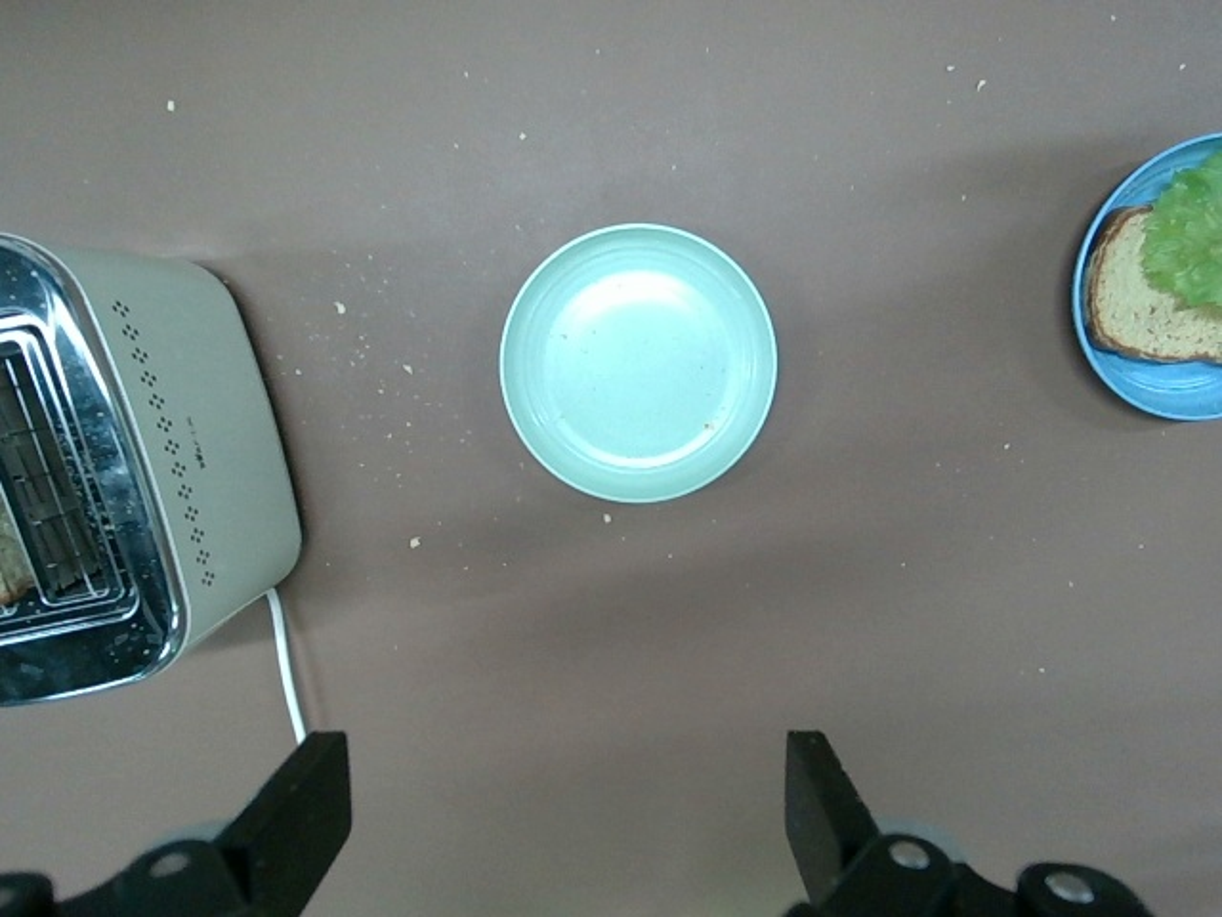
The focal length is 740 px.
1. If this photo were mirrored side-to-side, on which side of centre would the toaster be: left or right?
right
2. Suppose the left side of the image were blacked out. Would the toaster be hidden?
yes
